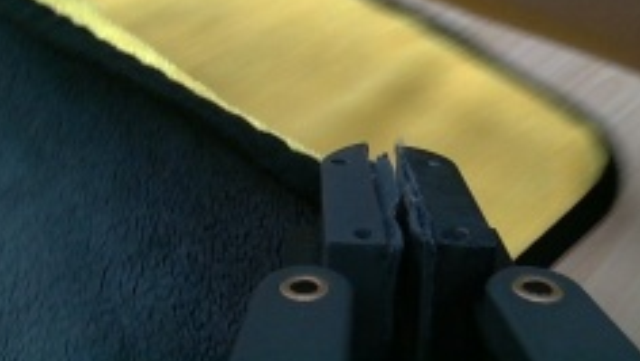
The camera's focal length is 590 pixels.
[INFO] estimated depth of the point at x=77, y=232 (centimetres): 21.7
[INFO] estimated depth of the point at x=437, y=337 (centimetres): 8.2
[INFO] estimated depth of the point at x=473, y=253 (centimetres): 7.9
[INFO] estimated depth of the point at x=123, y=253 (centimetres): 21.1
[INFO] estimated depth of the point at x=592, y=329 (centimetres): 6.5
